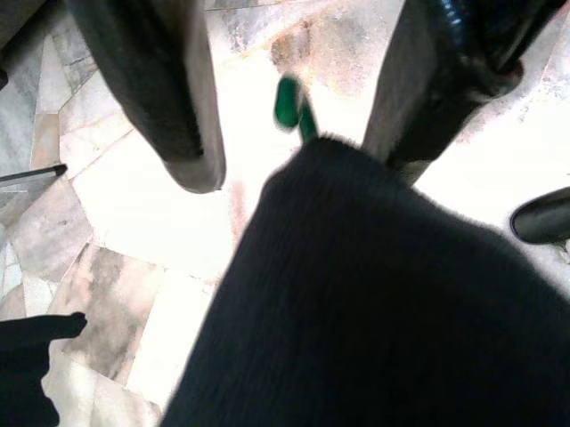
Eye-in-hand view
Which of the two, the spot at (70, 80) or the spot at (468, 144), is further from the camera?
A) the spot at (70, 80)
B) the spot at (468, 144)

A) the spot at (70, 80)

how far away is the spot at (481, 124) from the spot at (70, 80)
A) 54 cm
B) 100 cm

B) 100 cm

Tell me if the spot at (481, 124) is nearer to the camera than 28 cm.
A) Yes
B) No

B) No

